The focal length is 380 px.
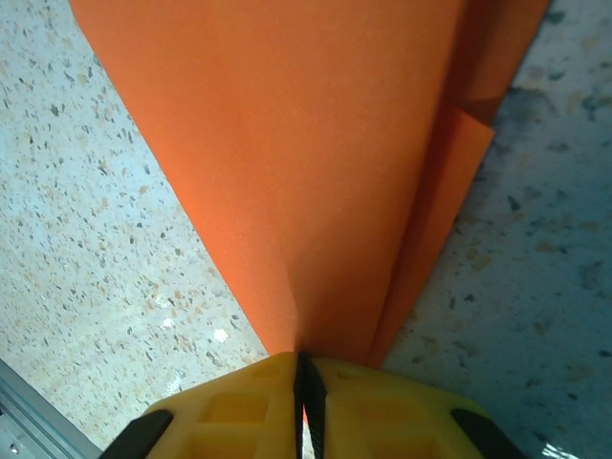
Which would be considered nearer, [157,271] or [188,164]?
[188,164]

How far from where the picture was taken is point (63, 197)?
12.8cm

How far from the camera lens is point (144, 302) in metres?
0.123

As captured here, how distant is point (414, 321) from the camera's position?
2.80 inches

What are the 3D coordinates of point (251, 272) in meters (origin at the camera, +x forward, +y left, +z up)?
(0.087, 0.013, -0.009)

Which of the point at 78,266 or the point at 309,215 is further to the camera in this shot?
the point at 78,266

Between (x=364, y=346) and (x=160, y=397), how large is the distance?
0.103 meters

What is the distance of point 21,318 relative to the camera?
0.202m

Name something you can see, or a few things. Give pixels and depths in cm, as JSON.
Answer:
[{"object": "paper plane", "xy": [306, 163], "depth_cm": 6.7}, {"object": "table", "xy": [97, 220], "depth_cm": 12.1}]

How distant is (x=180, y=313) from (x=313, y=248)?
6.1 centimetres

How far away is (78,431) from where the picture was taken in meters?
0.223

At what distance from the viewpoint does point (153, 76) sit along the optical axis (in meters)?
0.080

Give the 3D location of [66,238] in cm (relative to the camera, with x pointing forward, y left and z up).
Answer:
(13.8, 9.0, -0.2)

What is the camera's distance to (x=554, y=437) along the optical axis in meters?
0.064

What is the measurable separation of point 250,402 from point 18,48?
121 mm

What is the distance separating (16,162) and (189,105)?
10.3 cm

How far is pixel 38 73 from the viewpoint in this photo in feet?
0.358

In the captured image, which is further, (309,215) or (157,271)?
(157,271)
